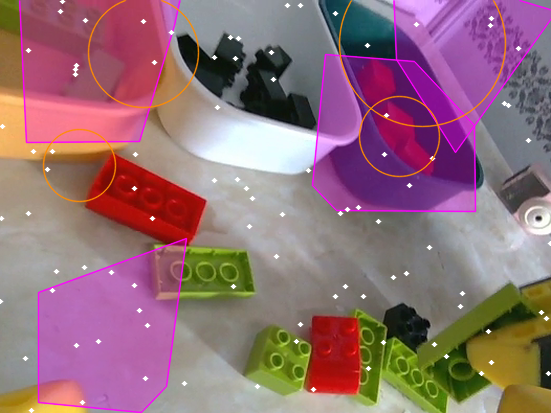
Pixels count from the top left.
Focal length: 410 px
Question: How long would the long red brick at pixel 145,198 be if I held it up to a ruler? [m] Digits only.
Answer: 0.064

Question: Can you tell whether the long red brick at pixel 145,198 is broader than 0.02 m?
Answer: yes

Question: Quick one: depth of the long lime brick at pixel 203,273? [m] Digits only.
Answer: 0.258

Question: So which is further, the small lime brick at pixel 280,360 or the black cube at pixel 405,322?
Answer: black cube

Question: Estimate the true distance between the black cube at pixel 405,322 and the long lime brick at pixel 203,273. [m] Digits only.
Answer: 0.165

